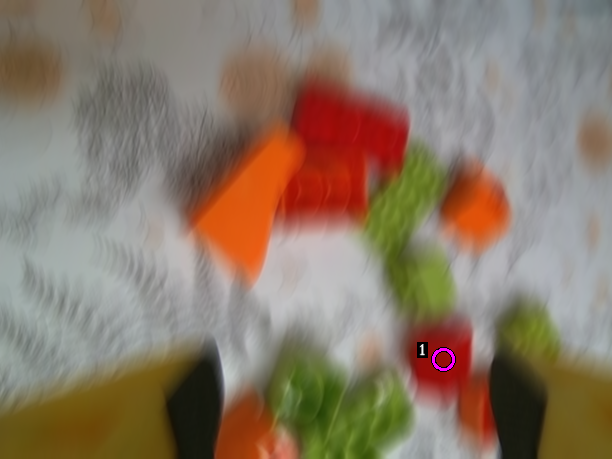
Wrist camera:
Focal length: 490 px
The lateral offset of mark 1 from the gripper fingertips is 51 millimetres right.
